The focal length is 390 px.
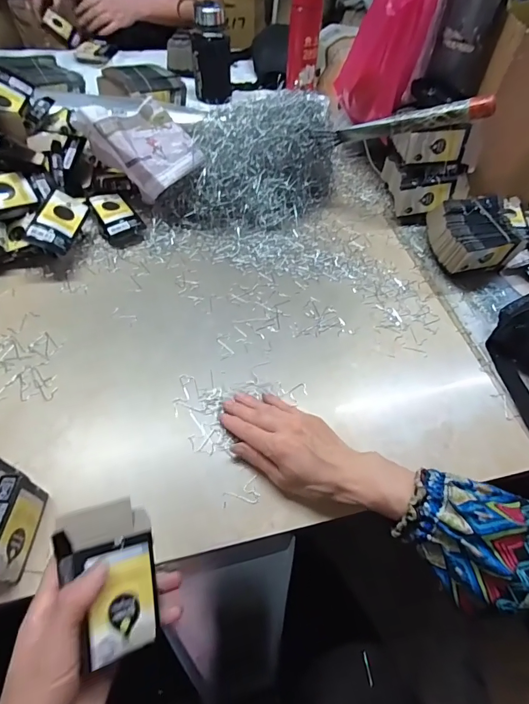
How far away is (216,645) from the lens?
401 mm

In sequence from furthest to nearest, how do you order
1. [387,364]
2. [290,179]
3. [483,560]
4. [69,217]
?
1. [290,179]
2. [69,217]
3. [387,364]
4. [483,560]

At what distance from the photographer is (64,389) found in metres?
0.458

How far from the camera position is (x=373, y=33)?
1.922ft

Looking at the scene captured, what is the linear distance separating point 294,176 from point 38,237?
0.380 m

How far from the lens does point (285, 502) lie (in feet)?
1.309

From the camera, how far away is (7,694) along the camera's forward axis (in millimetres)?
250

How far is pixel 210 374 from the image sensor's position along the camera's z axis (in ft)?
1.566

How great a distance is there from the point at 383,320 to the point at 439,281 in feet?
0.422

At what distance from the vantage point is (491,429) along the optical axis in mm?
454

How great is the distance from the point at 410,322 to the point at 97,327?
0.414 metres

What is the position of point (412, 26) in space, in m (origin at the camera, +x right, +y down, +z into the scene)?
(0.217, -0.478, 0.545)

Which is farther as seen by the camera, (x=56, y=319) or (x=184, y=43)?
(x=184, y=43)

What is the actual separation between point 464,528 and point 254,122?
569mm

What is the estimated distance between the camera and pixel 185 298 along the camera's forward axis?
54.1cm

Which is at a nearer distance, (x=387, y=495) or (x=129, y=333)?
(x=387, y=495)

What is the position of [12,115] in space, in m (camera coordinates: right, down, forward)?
(-0.370, -0.350, 0.574)

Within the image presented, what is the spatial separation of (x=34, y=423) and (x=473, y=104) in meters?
0.658

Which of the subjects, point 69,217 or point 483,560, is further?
point 69,217

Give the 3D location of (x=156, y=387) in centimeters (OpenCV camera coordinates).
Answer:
(-12.4, 4.0, 46.5)

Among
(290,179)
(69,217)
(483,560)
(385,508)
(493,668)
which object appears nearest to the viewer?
(483,560)

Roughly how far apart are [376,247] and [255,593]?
50.3 cm

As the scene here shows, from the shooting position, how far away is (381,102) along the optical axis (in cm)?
62.6
